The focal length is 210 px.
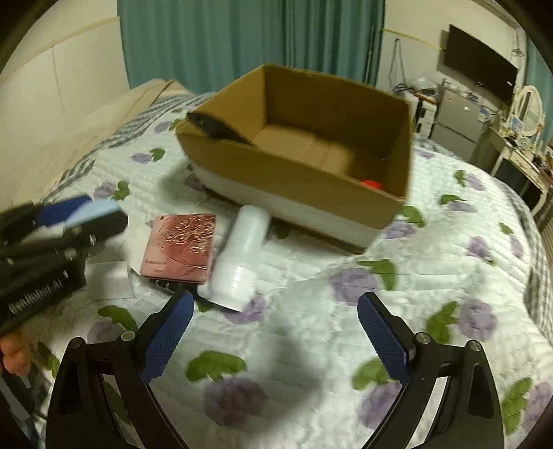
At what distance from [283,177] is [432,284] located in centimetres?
17.2

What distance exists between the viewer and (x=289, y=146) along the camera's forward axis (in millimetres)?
303

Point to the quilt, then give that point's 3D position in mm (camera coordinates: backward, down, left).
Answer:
(449, 262), at (-161, 31, -175)

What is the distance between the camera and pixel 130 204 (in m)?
0.246

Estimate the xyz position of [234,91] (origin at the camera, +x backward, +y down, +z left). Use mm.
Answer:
(-224, -178, 52)

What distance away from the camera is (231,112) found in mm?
241

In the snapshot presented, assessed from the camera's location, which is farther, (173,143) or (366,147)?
(173,143)

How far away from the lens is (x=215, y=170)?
197mm

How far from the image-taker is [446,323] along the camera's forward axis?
0.124 meters

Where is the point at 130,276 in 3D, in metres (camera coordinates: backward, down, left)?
(-0.183, 0.047, 0.153)

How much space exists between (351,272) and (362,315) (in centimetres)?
9.7

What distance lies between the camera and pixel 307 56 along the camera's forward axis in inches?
60.30

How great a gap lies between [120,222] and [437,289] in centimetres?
27.6

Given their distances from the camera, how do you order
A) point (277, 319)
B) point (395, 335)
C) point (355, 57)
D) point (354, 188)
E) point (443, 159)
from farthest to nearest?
point (355, 57) → point (443, 159) → point (277, 319) → point (354, 188) → point (395, 335)

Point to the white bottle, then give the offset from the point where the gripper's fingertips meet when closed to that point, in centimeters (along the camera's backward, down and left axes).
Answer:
[241,255], offset (-5.9, -1.5, 3.2)

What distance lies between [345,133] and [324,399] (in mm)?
334

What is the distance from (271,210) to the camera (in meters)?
0.212

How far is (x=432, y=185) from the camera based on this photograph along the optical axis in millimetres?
264

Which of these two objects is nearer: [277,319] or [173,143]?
[277,319]
